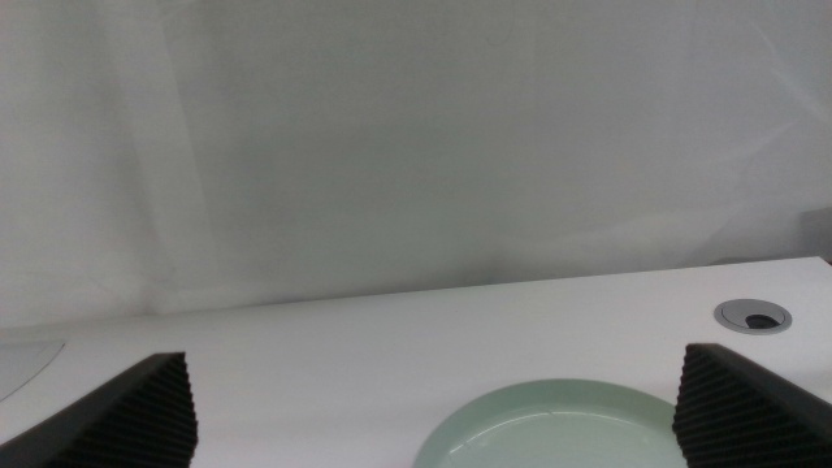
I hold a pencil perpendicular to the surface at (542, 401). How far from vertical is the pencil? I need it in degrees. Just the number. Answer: 42
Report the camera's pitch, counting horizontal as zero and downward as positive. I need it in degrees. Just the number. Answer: 20
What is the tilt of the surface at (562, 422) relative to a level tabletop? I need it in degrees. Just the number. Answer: 2
